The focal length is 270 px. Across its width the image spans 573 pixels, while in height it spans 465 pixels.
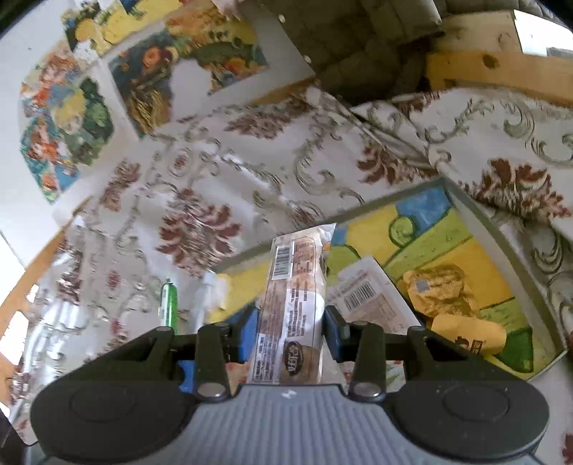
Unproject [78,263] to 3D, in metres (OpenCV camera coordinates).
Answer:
(-0.504, 0.036, 0.485)

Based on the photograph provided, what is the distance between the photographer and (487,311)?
0.572ft

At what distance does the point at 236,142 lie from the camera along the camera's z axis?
0.483m

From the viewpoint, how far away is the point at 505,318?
15.9 centimetres

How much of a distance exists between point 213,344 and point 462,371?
0.074 metres

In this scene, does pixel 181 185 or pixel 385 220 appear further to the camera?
pixel 181 185

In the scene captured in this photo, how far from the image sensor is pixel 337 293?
267mm

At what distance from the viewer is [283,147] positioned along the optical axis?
1.495ft

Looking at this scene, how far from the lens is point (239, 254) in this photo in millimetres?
370

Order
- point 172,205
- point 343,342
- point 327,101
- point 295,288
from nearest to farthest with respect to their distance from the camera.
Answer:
1. point 343,342
2. point 295,288
3. point 172,205
4. point 327,101

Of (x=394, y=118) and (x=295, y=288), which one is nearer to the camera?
(x=295, y=288)

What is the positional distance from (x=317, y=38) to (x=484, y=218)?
0.562 m

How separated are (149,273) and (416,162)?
0.457 meters

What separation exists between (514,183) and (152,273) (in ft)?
1.705

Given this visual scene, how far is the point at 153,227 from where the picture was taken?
44.5cm

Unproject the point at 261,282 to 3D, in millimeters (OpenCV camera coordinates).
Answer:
(-37, 45, 344)

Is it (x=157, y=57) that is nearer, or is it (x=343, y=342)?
(x=343, y=342)

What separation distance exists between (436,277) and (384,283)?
0.051 meters

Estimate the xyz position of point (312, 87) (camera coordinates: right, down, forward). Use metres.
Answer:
(0.061, -0.453, 0.646)

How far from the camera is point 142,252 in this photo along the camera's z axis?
1.384 ft

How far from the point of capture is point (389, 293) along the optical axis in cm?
22.6

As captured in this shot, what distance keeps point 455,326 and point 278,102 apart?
0.771 meters

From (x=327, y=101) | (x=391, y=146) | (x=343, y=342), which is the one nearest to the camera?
(x=343, y=342)
